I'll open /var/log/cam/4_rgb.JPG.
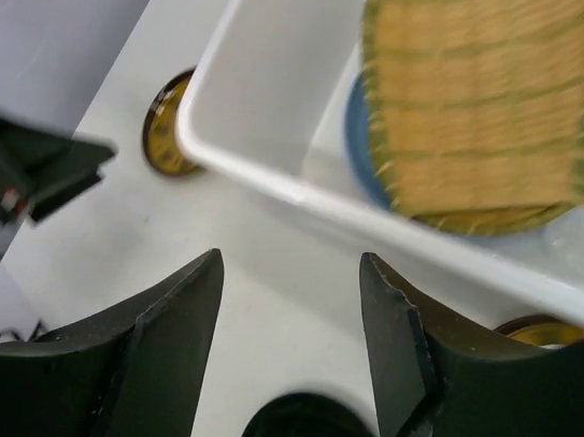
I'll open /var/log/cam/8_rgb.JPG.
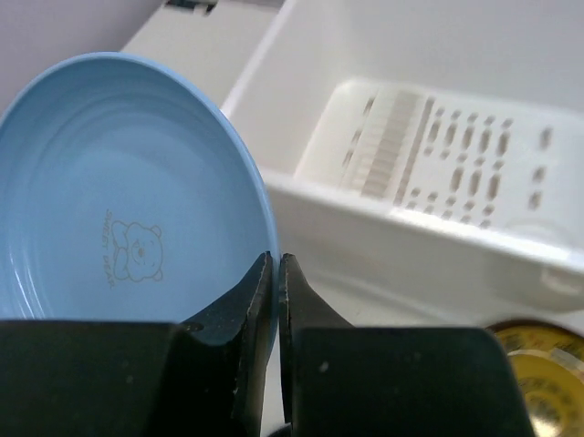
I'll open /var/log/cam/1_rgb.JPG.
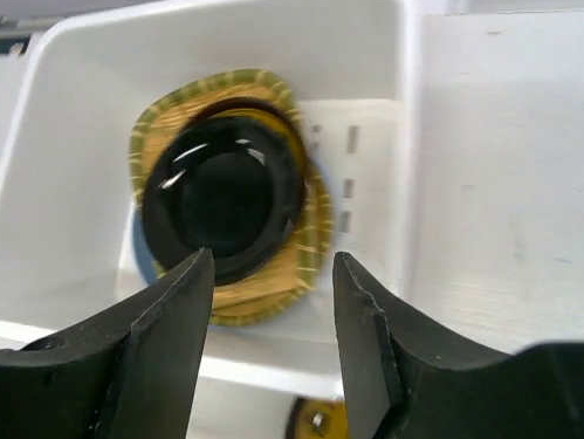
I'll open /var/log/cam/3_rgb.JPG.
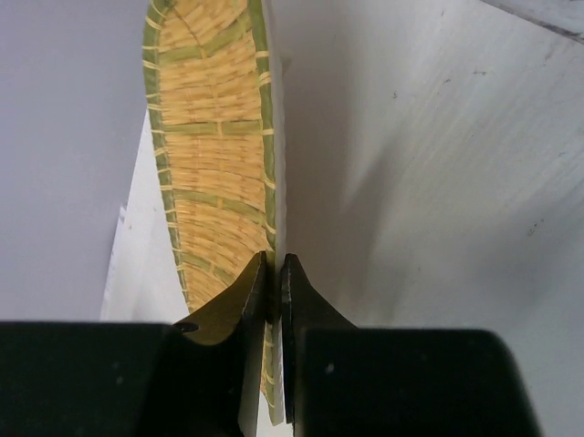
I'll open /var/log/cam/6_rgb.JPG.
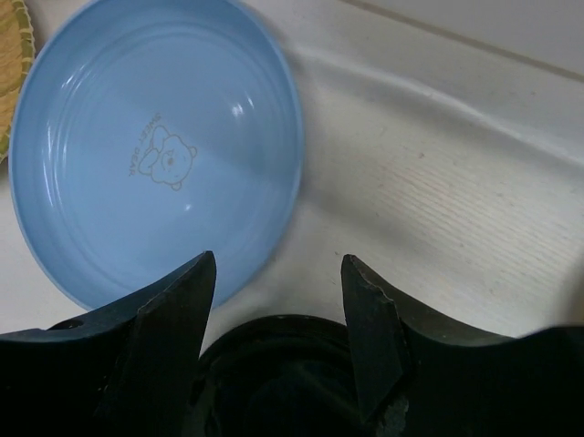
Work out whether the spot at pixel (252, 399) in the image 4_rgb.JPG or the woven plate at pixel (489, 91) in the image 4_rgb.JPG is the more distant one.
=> spot at pixel (252, 399) in the image 4_rgb.JPG
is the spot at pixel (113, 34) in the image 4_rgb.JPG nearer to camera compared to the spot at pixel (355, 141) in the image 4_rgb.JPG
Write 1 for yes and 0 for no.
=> 0
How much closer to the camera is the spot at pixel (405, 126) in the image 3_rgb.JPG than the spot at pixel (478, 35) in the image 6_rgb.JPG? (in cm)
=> 3.2
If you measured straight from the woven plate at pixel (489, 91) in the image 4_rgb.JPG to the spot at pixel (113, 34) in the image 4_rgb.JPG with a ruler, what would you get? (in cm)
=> 62.9
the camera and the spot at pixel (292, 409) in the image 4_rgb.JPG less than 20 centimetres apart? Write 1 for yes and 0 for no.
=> 0
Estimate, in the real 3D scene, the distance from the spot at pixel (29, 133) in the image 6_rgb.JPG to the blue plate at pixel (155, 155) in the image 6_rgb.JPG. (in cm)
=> 9.6
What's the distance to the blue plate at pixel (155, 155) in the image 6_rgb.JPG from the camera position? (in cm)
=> 23.1
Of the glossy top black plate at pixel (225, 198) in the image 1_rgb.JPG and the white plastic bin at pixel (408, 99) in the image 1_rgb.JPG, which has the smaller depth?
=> white plastic bin
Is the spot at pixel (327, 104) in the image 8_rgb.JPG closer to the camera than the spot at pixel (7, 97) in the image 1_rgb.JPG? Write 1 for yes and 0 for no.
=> 1
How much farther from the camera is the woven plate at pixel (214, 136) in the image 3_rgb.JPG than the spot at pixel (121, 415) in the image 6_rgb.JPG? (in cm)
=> 11.6
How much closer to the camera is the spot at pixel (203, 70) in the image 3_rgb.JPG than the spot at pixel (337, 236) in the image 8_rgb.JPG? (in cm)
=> 14.5
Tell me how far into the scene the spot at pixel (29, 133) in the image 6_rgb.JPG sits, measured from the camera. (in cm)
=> 24.5
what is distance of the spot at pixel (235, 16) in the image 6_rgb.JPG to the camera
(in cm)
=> 21.5
